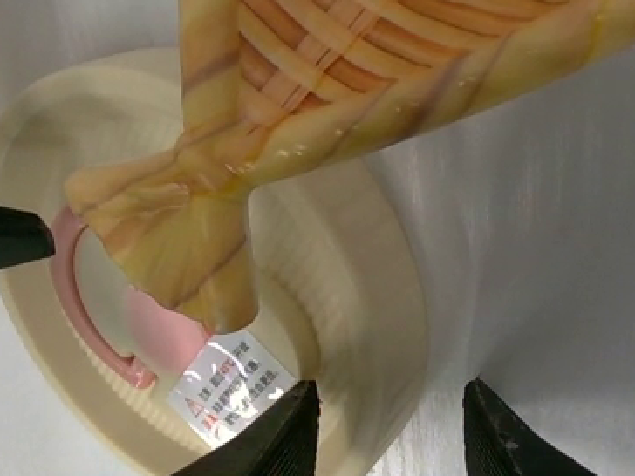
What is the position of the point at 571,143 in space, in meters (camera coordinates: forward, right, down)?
(0.113, 0.043, -0.016)

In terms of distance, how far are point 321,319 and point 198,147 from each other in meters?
0.062

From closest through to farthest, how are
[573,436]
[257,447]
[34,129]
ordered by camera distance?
[257,447] → [573,436] → [34,129]

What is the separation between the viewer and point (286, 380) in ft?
0.483

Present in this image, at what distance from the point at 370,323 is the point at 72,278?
8.0 cm

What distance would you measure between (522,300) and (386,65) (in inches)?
2.51

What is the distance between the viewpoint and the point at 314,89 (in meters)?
0.088

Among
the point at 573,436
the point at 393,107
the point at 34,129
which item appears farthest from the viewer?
the point at 34,129

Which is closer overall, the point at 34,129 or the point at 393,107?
the point at 393,107

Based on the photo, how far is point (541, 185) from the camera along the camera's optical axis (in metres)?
0.118

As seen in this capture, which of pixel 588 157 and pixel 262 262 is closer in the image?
pixel 588 157

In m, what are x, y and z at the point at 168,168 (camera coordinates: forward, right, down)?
(0.091, -0.019, -0.009)

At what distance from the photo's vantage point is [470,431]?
5.09 inches

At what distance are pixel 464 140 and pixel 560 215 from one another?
22 mm

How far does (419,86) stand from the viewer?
0.256 feet

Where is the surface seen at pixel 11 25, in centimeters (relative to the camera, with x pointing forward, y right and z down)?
(17.8, -7.2, -5.0)

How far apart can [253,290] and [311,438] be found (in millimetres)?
42

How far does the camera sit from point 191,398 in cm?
16.7

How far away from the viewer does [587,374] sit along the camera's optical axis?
0.127 metres

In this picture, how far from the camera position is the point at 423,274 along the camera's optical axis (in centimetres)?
13.9

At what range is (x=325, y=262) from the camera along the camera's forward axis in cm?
13.6

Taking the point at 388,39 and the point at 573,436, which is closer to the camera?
the point at 388,39
